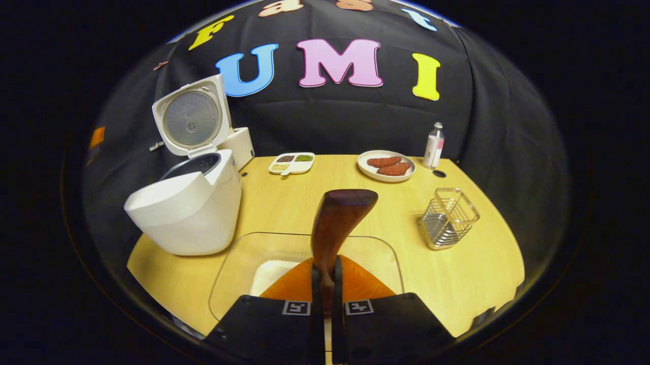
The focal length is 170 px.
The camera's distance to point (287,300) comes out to six centimetres.
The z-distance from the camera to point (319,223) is nine centimetres.
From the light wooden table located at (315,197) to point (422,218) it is twenty-six centimetres.
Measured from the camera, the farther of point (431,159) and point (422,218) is point (431,159).
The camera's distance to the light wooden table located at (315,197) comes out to forty-one centimetres.
